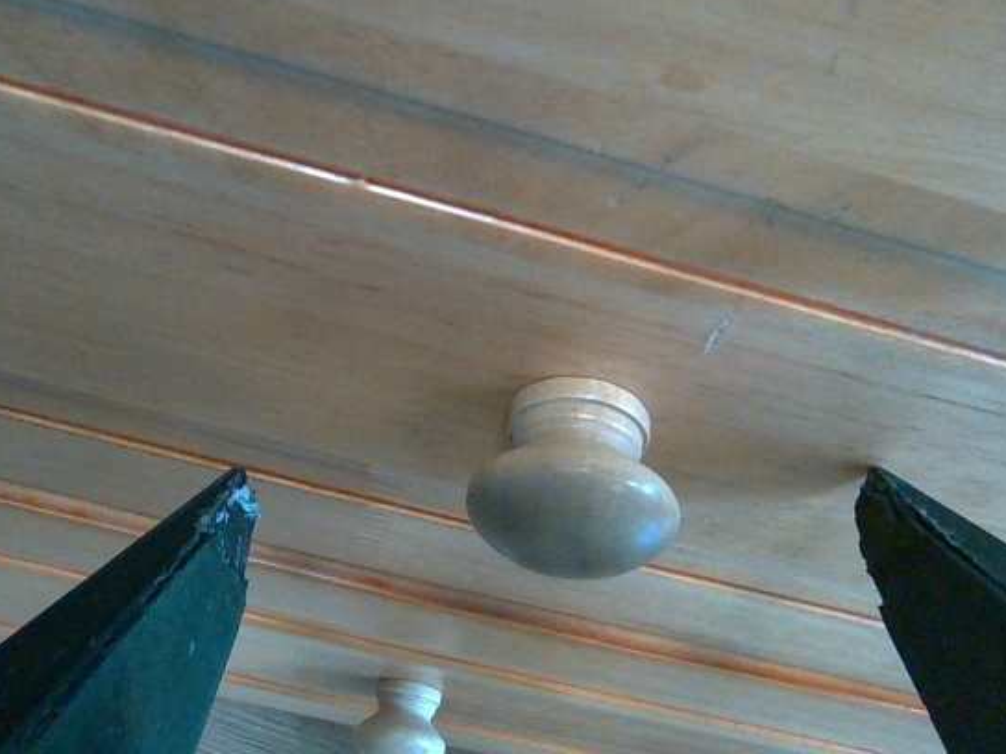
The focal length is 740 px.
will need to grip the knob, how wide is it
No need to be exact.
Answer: roughly 2 centimeters
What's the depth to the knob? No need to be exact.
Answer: roughly 8 centimeters
